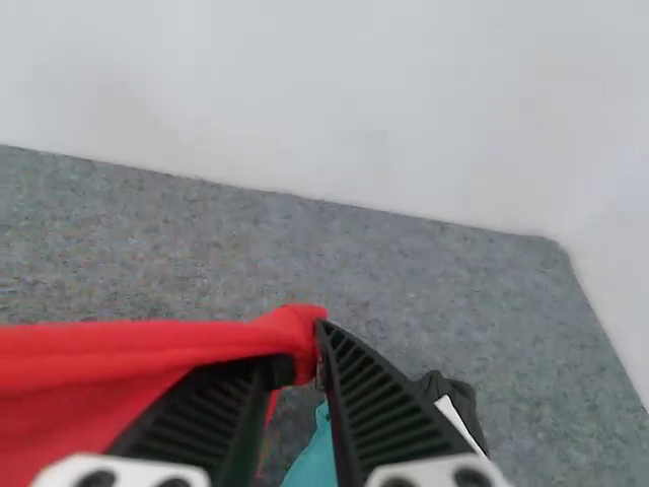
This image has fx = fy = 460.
1. How far is the spot at pixel <176, 267> away from the spot at pixel <150, 471>?
[a] 38 cm [b] 80 cm
a
2. Say which is more distant from the camera: the spot at pixel <176, 267> or the spot at pixel <150, 471>.
[a] the spot at pixel <150, 471> [b] the spot at pixel <176, 267>
b
3. Any idea how far the spot at pixel <480, 142> is from the spot at pixel <95, 275>?
[a] 42 cm [b] 23 cm
a
